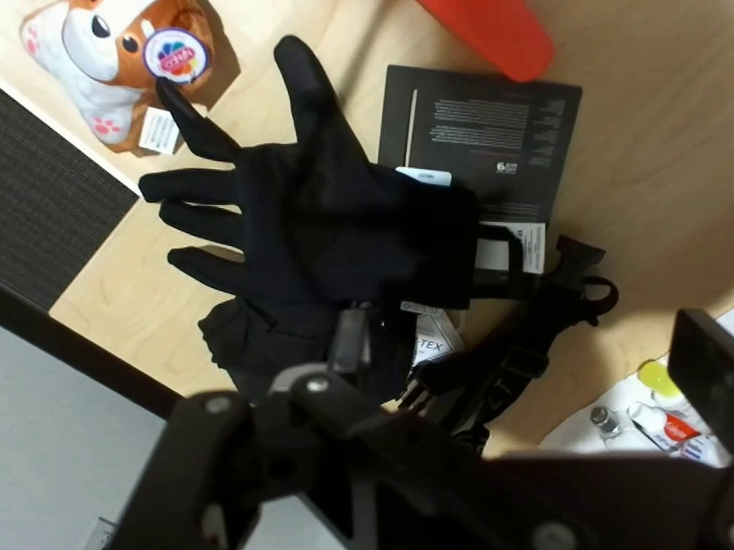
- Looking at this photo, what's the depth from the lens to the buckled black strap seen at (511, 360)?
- approximately 420 mm
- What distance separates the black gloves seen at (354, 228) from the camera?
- approximately 358 mm
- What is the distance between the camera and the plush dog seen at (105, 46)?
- approximately 360 mm
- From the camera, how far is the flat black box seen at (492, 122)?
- approximately 358 mm
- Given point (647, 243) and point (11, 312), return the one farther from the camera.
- point (11, 312)
